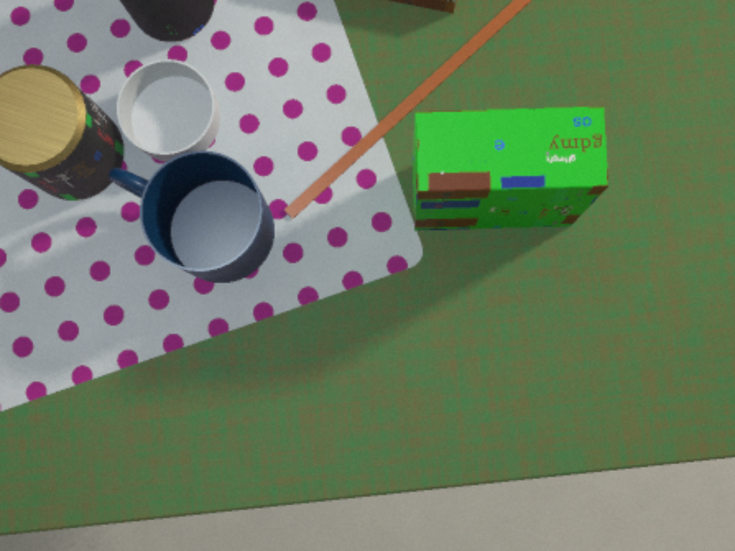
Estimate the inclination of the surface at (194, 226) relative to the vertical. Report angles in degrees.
90
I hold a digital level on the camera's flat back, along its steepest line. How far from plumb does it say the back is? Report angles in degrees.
83
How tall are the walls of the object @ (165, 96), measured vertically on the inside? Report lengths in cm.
3.2
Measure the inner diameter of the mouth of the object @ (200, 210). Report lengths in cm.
7.9
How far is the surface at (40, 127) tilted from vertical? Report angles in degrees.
90
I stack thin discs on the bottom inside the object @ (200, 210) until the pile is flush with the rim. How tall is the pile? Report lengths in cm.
8.5
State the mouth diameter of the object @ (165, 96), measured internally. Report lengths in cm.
6.9
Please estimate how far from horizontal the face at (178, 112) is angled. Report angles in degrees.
0
